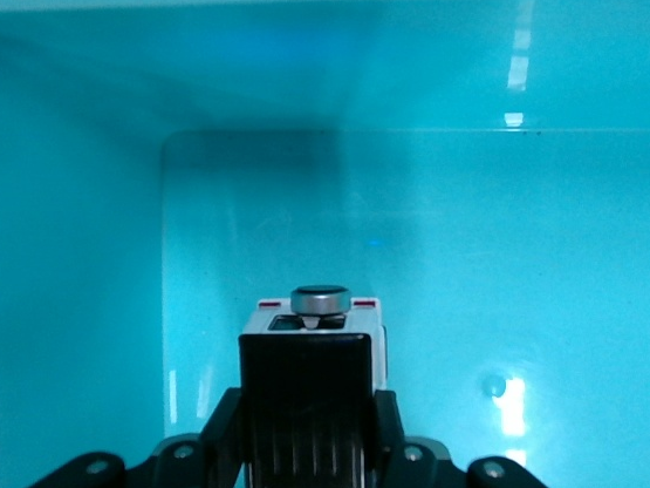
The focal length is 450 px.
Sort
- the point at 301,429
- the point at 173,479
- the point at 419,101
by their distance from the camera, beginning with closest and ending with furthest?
the point at 173,479, the point at 301,429, the point at 419,101

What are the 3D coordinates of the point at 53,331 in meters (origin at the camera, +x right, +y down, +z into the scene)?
(-0.100, 0.032, 0.169)

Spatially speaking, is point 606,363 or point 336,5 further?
point 606,363

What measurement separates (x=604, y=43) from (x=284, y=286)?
15.8cm

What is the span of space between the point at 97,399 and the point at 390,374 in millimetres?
129

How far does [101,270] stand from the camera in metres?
0.19

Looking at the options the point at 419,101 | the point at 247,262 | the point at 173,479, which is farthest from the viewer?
the point at 247,262

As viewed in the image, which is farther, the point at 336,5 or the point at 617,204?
the point at 617,204

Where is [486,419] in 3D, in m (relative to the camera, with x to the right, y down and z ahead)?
(0.077, 0.084, 0.211)

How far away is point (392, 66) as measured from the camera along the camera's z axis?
0.15 metres

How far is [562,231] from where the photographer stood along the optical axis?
0.664ft

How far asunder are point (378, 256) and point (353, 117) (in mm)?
64

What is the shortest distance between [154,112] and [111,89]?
27mm

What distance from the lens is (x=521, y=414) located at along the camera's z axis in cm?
20.9

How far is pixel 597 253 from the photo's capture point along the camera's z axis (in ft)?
0.66

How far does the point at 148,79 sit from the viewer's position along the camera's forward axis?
166 millimetres

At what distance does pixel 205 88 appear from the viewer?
173 mm

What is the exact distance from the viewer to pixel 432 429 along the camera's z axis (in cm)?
21.4

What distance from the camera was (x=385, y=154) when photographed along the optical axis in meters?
0.21

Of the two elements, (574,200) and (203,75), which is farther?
(574,200)

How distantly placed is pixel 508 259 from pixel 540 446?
0.09 metres

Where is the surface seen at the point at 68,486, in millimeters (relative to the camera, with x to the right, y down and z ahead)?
(-58, 55, 103)

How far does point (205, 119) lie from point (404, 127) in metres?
0.09
